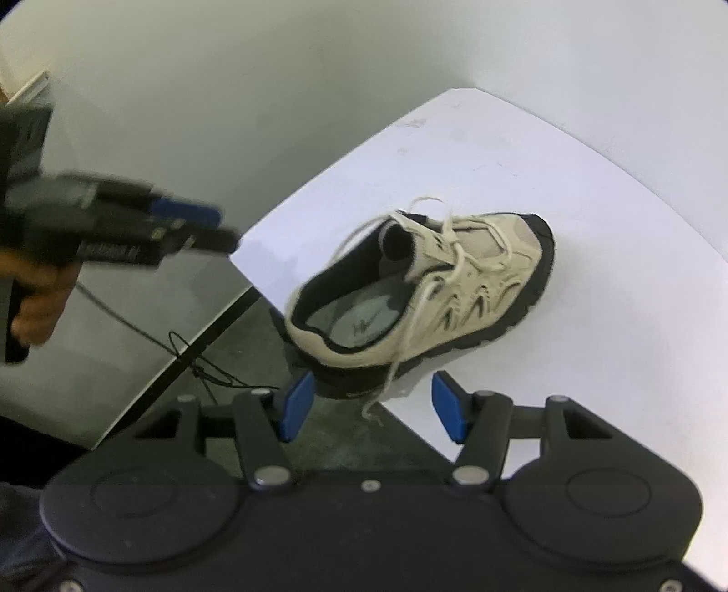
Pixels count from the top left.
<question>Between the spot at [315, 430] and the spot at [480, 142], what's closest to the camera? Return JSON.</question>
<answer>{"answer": "spot at [480, 142]"}</answer>
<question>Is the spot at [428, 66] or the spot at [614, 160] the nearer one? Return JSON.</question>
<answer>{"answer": "spot at [614, 160]"}</answer>
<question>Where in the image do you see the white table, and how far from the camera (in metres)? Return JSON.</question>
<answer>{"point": [569, 191], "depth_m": 0.362}</answer>
